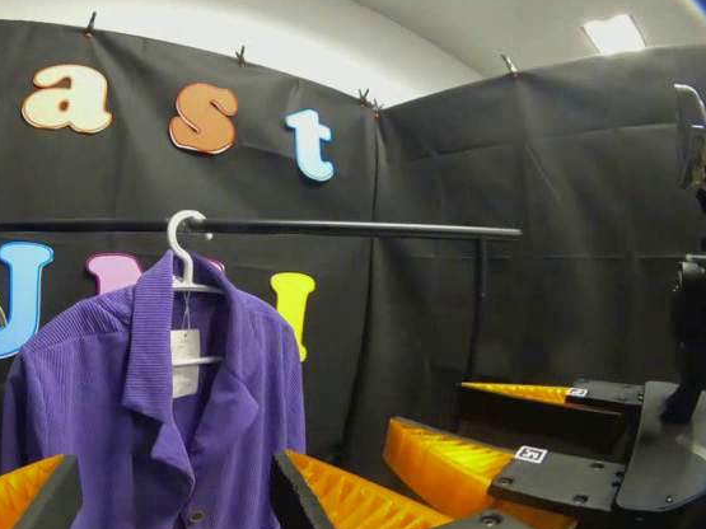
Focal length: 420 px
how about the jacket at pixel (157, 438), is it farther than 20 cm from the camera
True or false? True
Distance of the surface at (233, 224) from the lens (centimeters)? About 44.4 cm
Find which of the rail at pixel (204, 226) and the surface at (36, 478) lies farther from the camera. The rail at pixel (204, 226)
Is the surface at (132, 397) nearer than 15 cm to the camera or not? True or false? False
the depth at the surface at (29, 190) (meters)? About 0.684 m
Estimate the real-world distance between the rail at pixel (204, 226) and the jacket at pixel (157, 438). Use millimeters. About 271 mm
